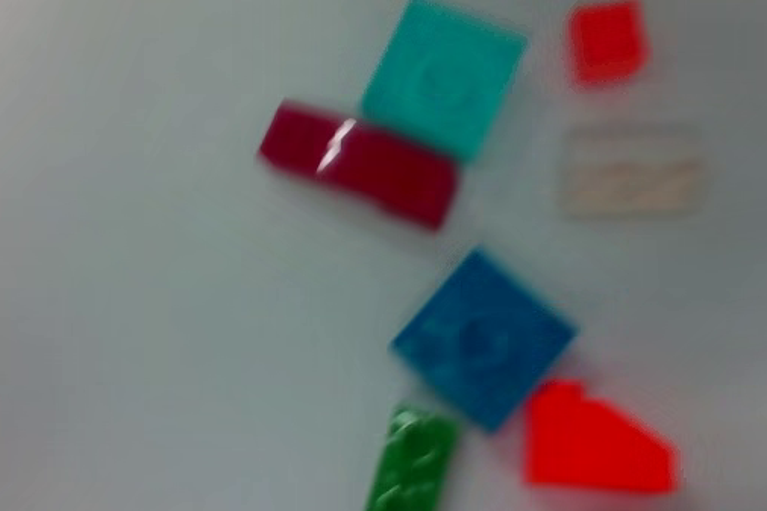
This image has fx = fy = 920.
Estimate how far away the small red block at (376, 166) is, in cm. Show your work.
Actual size ≈ 4.9 cm
Edges: (271, 124), (452, 197)
Apparent size = sqrt((452 - 271)^2 + (197 - 124)^2) = 195 px
Depth = focal length * actual size / apparent size = 920 * 4.9 / 195 = 23.1 cm
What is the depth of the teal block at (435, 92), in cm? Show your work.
Actual size ≈ 3.5 cm
Edges: (415, 137), (471, 15)
Apparent size = sqrt((471 - 415)^2 + (137 - 15)^2) = 134 px
Depth = focal length * actual size / apparent size = 920 * 3.5 / 134 = 24.0 cm
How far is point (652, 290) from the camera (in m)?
0.224
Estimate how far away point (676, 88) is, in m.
0.233
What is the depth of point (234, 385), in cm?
22.6
